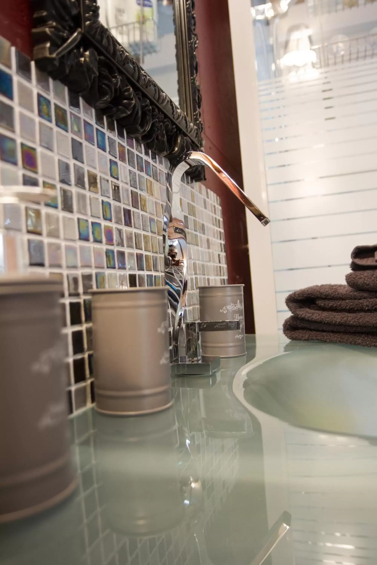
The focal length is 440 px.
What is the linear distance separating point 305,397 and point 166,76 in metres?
0.64

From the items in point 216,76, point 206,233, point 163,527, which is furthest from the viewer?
point 216,76

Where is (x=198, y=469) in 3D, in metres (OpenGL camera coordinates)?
(0.01, -0.13, -0.31)

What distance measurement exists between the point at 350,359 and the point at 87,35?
0.61 m

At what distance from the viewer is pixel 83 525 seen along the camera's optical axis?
0.79 ft

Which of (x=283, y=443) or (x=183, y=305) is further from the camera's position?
(x=183, y=305)

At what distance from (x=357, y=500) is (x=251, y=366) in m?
0.42

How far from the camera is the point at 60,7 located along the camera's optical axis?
1.54ft

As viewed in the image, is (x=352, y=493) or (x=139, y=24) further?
(x=139, y=24)

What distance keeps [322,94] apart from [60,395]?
1.43 m

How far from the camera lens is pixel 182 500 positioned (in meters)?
0.27

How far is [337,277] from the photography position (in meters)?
1.38

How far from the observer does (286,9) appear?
1500 mm

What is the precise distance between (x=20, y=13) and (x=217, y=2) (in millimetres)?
1153

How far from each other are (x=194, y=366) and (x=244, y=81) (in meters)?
1.08

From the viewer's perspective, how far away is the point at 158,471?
308mm

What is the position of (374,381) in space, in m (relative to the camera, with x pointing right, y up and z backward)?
(0.29, -0.15, -0.68)

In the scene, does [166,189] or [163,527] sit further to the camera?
[166,189]

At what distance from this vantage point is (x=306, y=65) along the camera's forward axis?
1.46 m

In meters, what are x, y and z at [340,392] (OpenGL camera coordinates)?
(0.23, -0.17, -0.67)

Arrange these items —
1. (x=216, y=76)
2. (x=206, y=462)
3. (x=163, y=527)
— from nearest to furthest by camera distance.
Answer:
1. (x=163, y=527)
2. (x=206, y=462)
3. (x=216, y=76)

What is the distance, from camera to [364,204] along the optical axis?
1359 mm

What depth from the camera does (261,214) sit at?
2.17 ft
